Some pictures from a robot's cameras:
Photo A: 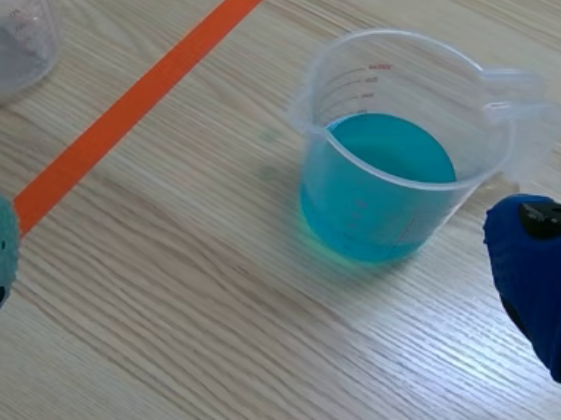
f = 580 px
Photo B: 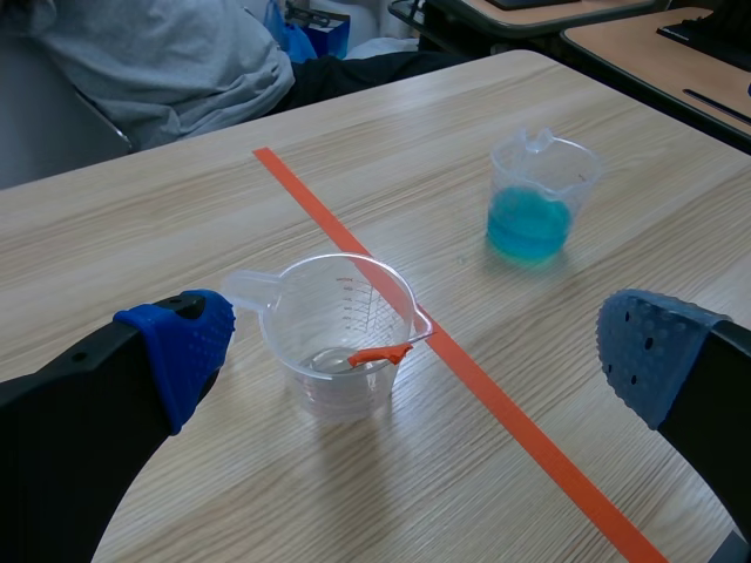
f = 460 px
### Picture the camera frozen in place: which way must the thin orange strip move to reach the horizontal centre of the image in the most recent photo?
left

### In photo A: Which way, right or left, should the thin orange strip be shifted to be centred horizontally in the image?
right

